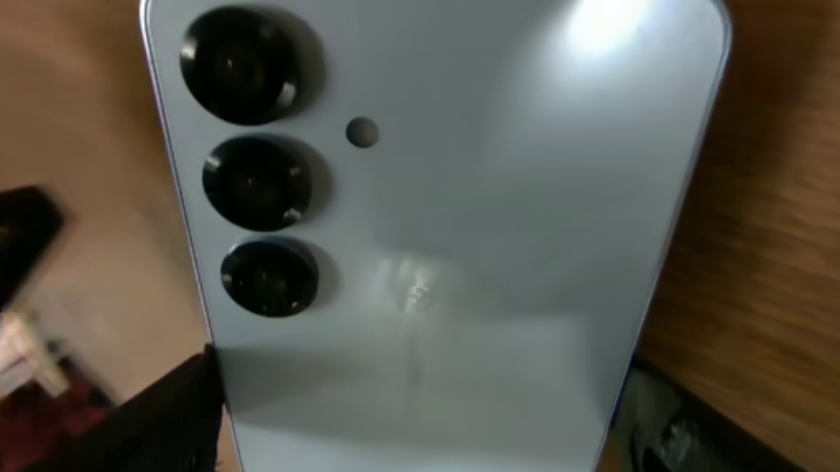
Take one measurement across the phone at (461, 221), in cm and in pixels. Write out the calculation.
Physical size ~ 6.9 cm
Edges: (186, 221), (676, 221)
Size in pixels = 676 - 186 = 490 px
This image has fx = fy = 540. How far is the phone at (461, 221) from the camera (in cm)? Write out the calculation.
Depth = focal length * physical size / size in pixels = 540 * 6.9 / 490 = 7.6 cm
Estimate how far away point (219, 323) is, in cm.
8.6
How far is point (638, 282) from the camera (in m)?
0.075
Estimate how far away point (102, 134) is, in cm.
23.7
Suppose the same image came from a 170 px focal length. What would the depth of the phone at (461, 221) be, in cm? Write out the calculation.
Depth = focal length * physical size / size in pixels = 170 * 6.9 / 490 = 2.4 cm
